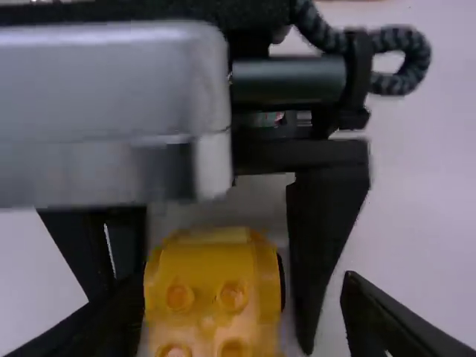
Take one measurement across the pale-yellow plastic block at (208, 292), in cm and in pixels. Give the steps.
Real span ≈ 4.4 cm
Endpoints: (144, 292), (280, 292)
Span in pixels = 280 − 144 = 136 px
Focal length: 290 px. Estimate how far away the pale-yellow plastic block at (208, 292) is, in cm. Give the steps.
Depth = focal length × real span / span in pixels = 290 × 4.4 / 136 = 9.4 cm
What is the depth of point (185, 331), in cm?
8.8
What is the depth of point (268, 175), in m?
0.186
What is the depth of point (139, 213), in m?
0.156
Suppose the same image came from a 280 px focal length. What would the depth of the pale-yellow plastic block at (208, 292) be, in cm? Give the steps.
Depth = focal length × real span / span in pixels = 280 × 4.4 / 136 = 9.1 cm
